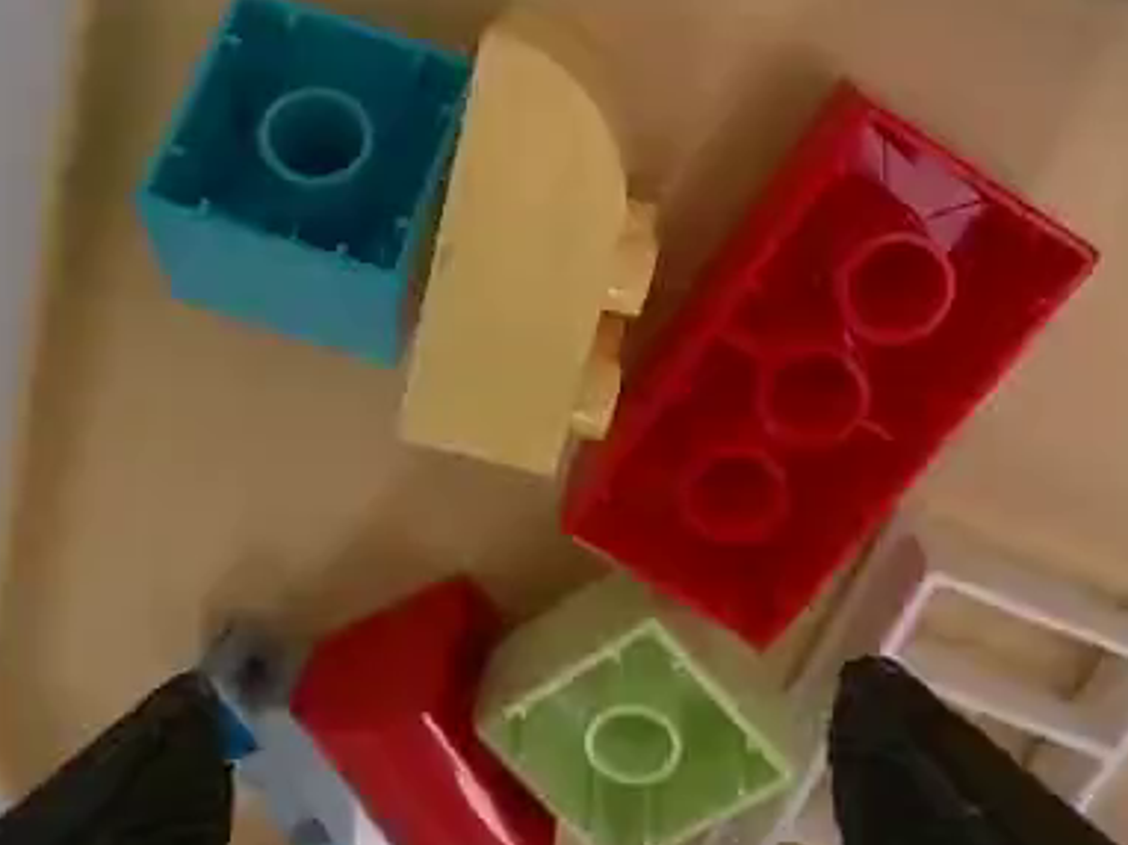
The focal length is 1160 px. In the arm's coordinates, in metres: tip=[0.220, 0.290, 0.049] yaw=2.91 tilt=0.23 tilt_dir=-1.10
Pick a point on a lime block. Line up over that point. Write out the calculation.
Lime block: at (636, 725)
Spot straight below the gripper: (594, 466)
Offset right in the picture: about 0.007 m
Offset up in the picture: about -0.042 m
Picture right, in the arm's axes = (cos(yaw), sin(yaw)) = (cos(2.91), sin(2.91)) = (-0.973, 0.230)
Picture up, in the arm's axes = (-sin(yaw), cos(yaw)) = (-0.230, -0.973)
Move = offset right * picture right + offset up * picture up = 0.007 * (-0.973, 0.230) + (-0.042) * (-0.230, -0.973) = (0.003, 0.042) m
New position = tip + move = (0.220, 0.290) + (0.003, 0.042) = (0.223, 0.332) m
Distance to move = sqrt(0.003^2 + 0.042^2) = 0.042 m
Lined up before moving (within 0.02 m)? 0.042 >= 0.02, so no
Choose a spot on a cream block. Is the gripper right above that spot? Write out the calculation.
Cream block: at (509, 270)
Spot straight below the gripper: (594, 466)
Offset right in the picture: about -0.009 m
Offset up in the picture: about 0.028 m
Picture right, in the arm's axes = (cos(yaw), sin(yaw)) = (cos(2.91), sin(2.91)) = (-0.973, 0.230)
Picture up, in the arm's axes = (-sin(yaw), cos(yaw)) = (-0.230, -0.973)
Move = offset right * picture right + offset up * picture up = -0.009 * (-0.973, 0.230) + 0.028 * (-0.230, -0.973) = (0.002, -0.029) m
New position = tip + move = (0.220, 0.290) + (0.002, -0.029) = (0.222, 0.261) m
Distance to move = sqrt(0.002^2 + (-0.029)^2) = 0.029 m
Lined up (within 0.02 m)? 0.029 >= 0.02, so no
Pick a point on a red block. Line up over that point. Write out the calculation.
Red block: at (828, 370)
Spot straight below the gripper: (594, 466)
Offset right in the picture: about 0.029 m
Offset up in the picture: about 0.013 m
Picture right, in the arm's axes = (cos(yaw), sin(yaw)) = (cos(2.91), sin(2.91)) = (-0.973, 0.230)
Picture up, in the arm's axes = (-sin(yaw), cos(yaw)) = (-0.230, -0.973)
Move = offset right * picture right + offset up * picture up = 0.029 * (-0.973, 0.230) + 0.013 * (-0.230, -0.973) = (-0.031, -0.006) m
New position = tip + move = (0.220, 0.290) + (-0.031, -0.006) = (0.189, 0.284) m
Distance to move = sqrt((-0.031)^2 + (-0.006)^2) = 0.032 m
Lined up before moving (within 0.02 m)? 0.032 >= 0.02, so no
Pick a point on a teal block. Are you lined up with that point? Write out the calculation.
Teal block: at (270, 279)
Spot straight below the gripper: (594, 466)
Offset right in the picture: about -0.039 m
Offset up in the picture: about 0.025 m
Picture right, in the arm's axes = (cos(yaw), sin(yaw)) = (cos(2.91), sin(2.91)) = (-0.973, 0.230)
Picture up, in the arm's axes = (-sin(yaw), cos(yaw)) = (-0.230, -0.973)
Move = offset right * picture right + offset up * picture up = -0.039 * (-0.973, 0.230) + 0.025 * (-0.230, -0.973) = (0.032, -0.033) m
New position = tip + move = (0.220, 0.290) + (0.032, -0.033) = (0.252, 0.257) m
Distance to move = sqrt(0.032^2 + (-0.033)^2) = 0.046 m
Lined up (within 0.02 m)? 0.046 >= 0.02, so no
